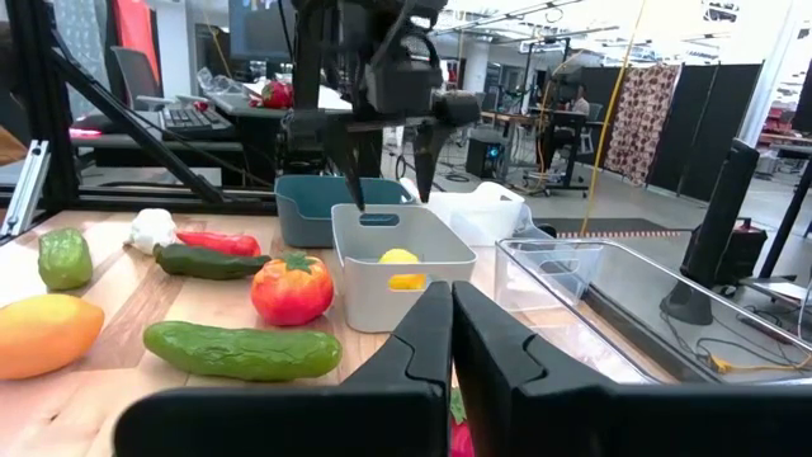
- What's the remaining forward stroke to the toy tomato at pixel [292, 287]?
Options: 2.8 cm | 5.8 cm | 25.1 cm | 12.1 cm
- 25.1 cm
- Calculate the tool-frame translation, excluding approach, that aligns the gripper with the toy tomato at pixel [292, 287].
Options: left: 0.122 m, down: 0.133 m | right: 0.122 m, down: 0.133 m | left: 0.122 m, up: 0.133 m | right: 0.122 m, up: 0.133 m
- left: 0.122 m, down: 0.133 m
